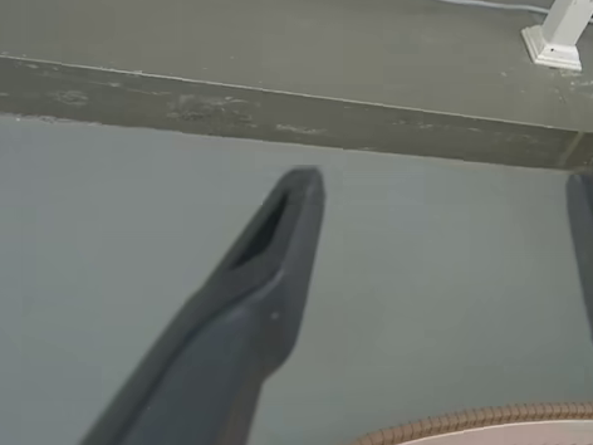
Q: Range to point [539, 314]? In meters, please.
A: around 0.617 m
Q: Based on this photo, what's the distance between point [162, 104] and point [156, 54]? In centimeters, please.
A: around 5.1 cm
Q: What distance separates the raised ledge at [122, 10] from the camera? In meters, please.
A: around 0.680 m
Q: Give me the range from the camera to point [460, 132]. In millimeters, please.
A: around 690 mm
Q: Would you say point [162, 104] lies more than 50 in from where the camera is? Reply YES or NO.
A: NO
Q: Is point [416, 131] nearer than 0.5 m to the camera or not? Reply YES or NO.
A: NO
